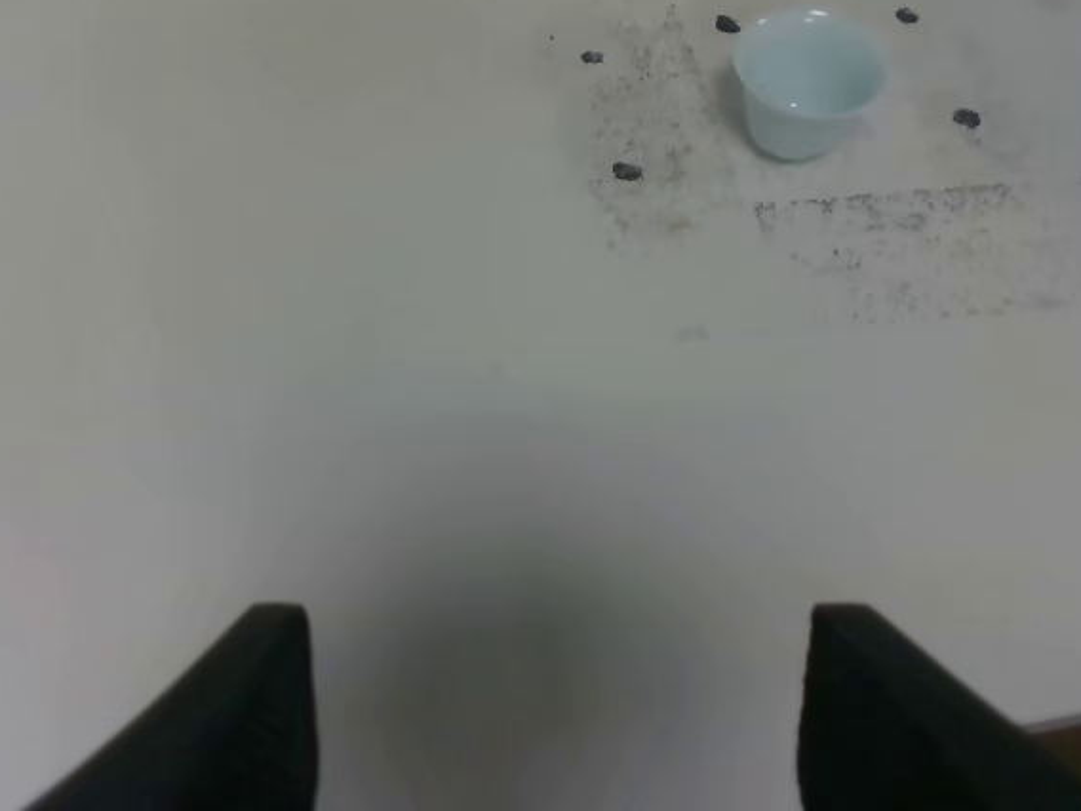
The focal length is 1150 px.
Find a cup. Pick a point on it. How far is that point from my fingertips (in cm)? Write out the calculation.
Where the fingertips would meet: pixel (569, 642), depth ≈ 12.4 cm
Cup: pixel (813, 67), depth ≈ 44.2 cm
Ahead = object depth - fingertip depth = 44.2 - 12.4 = 31.8 cm
Right of the fingertips ≈ 10.2 cm
Down from the fingertips ≈ -14.2 cm
Total distance = sqrt(ahead^2 + right^2 + down^2) = sqrt(31.8^2 + 10.2^2 + (-14.2)^2) = 36.3 cm
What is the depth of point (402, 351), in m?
0.39
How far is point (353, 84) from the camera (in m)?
0.46
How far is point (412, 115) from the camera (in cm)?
45.6
